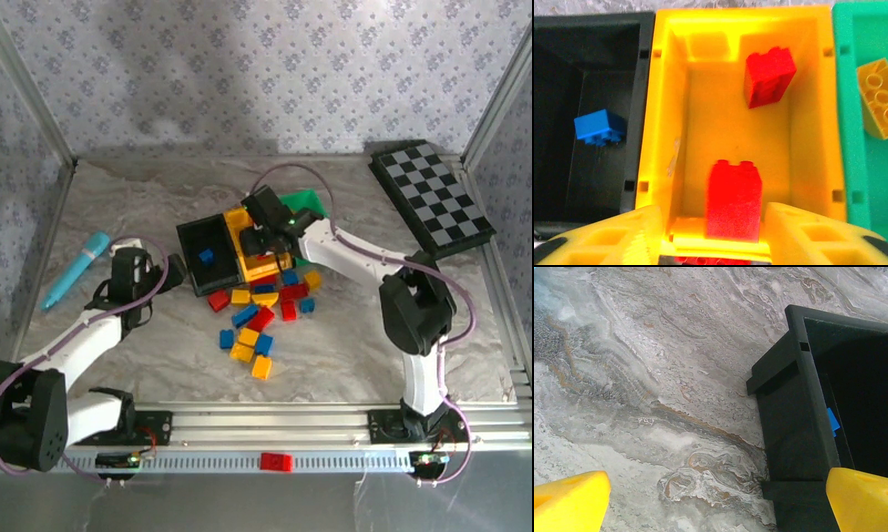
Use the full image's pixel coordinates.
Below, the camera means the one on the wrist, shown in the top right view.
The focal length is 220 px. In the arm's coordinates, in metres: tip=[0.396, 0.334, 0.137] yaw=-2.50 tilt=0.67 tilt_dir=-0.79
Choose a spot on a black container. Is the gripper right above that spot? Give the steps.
Black container: at (556, 110)
Going straight down, the gripper lands at: (728, 196)
Offset right in the image: about -0.158 m
Offset up in the image: about 0.083 m
Image right, in the arm's axes = (cos(yaw), sin(yaw)) = (cos(-2.50), sin(-2.50)) = (-0.801, -0.598)
Image up, in the arm's axes = (-sin(yaw), cos(yaw)) = (0.598, -0.801)
Move = offset right * image right + offset up * image up = -0.158 * (-0.801, -0.598) + 0.083 * (0.598, -0.801) = (0.176, 0.028) m
Target = tip + move = (0.396, 0.334) + (0.176, 0.028) = (0.572, 0.362) m
Length of the move = sqrt(0.176^2 + 0.028^2) = 0.178 m
Lined up (within 0.02 m)? 0.178 >= 0.02, so no
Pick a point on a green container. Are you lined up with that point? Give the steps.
Green container: at (847, 110)
Going straight down, the gripper lands at: (728, 196)
Offset right in the image: about 0.077 m
Offset up in the image: about 0.053 m
Image right, in the arm's axes = (cos(yaw), sin(yaw)) = (cos(-2.50), sin(-2.50)) = (-0.801, -0.598)
Image up, in the arm's axes = (-sin(yaw), cos(yaw)) = (0.598, -0.801)
Move = offset right * image right + offset up * image up = 0.077 * (-0.801, -0.598) + 0.053 * (0.598, -0.801) = (-0.030, -0.088) m
Target = tip + move = (0.396, 0.334) + (-0.030, -0.088) = (0.366, 0.246) m
Length of the move = sqrt((-0.030)^2 + (-0.088)^2) = 0.093 m
Lined up (within 0.02 m)? 0.093 >= 0.02, so no
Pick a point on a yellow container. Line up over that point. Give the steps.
Yellow container: at (657, 138)
Going straight down, the gripper lands at: (728, 196)
Offset right in the image: about -0.038 m
Offset up in the image: about 0.042 m
Image right, in the arm's axes = (cos(yaw), sin(yaw)) = (cos(-2.50), sin(-2.50)) = (-0.801, -0.598)
Image up, in the arm's axes = (-sin(yaw), cos(yaw)) = (0.598, -0.801)
Move = offset right * image right + offset up * image up = -0.038 * (-0.801, -0.598) + 0.042 * (0.598, -0.801) = (0.056, -0.011) m
Target = tip + move = (0.396, 0.334) + (0.056, -0.011) = (0.452, 0.323) m
Length of the move = sqrt(0.056^2 + (-0.011)^2) = 0.057 m
Lined up before moving (within 0.02 m)? 0.057 >= 0.02, so no
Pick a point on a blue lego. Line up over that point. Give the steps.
Blue lego: at (599, 127)
Going straight down, the gripper lands at: (728, 196)
Offset right in the image: about -0.110 m
Offset up in the image: about 0.063 m
Image right, in the arm's axes = (cos(yaw), sin(yaw)) = (cos(-2.50), sin(-2.50)) = (-0.801, -0.598)
Image up, in the arm's axes = (-sin(yaw), cos(yaw)) = (0.598, -0.801)
Move = offset right * image right + offset up * image up = -0.110 * (-0.801, -0.598) + 0.063 * (0.598, -0.801) = (0.126, 0.015) m
Target = tip + move = (0.396, 0.334) + (0.126, 0.015) = (0.522, 0.349) m
Length of the move = sqrt(0.126^2 + 0.015^2) = 0.127 m
Lined up before moving (within 0.02 m)? 0.127 >= 0.02, so no
